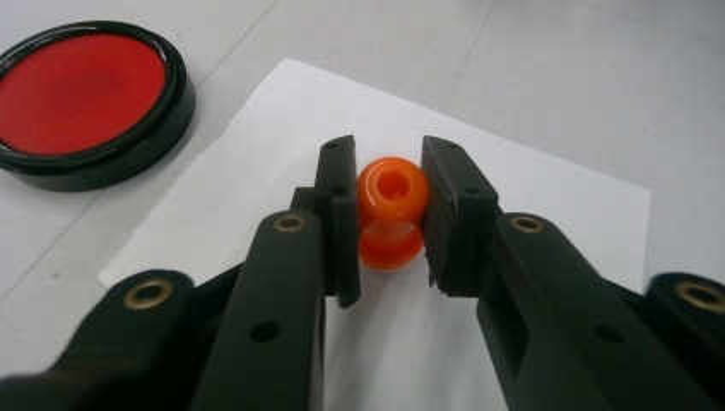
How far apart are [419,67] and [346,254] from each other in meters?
0.105

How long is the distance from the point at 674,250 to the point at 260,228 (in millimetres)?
132

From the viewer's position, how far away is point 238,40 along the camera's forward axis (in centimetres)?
15.8

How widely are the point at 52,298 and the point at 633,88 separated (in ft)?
0.730

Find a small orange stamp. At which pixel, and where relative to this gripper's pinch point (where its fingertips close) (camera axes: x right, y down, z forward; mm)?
(392, 211), offset (3, 6, -13)

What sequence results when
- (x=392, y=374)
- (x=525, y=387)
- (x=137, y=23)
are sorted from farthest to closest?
(x=137, y=23) → (x=392, y=374) → (x=525, y=387)

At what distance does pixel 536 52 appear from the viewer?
6.38 inches

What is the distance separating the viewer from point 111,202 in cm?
12.1

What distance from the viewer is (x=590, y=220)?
12.5 cm

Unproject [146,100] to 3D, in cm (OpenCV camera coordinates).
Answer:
(-7.4, -3.6, 12.6)

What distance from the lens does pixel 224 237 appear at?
0.382 ft

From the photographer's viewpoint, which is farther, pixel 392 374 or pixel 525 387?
pixel 392 374

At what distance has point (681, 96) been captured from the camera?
0.153 metres

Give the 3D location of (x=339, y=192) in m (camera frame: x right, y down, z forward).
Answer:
(-0.005, -0.003, 0.079)

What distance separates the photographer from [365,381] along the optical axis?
99 millimetres

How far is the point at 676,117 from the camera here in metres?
0.148

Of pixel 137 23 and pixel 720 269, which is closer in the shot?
pixel 720 269
